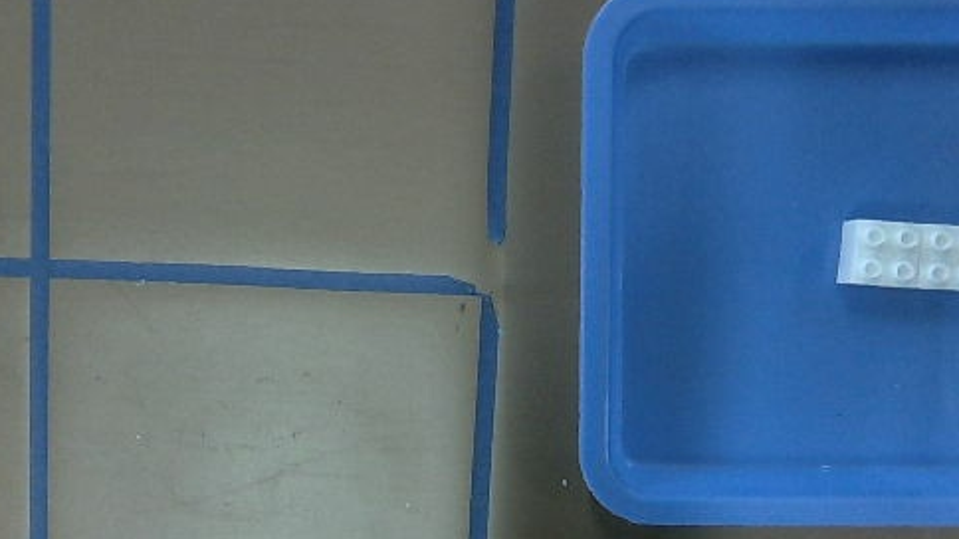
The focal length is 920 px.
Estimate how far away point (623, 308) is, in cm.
47.9
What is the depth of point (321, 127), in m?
0.477
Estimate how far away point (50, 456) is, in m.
0.499
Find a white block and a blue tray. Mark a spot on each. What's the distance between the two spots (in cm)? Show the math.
White block: at (904, 254), depth ≈ 45.4 cm
Blue tray: at (763, 113), depth ≈ 46.9 cm
Offset in the image plane ≈ 9.8 cm
Depth offset = 46.9 - 45.4 = 1.5 cm
Distance = sqrt(offset in the image plane^2 + depth offset^2) = sqrt(9.8^2 + 1.5^2) = 9.9 cm
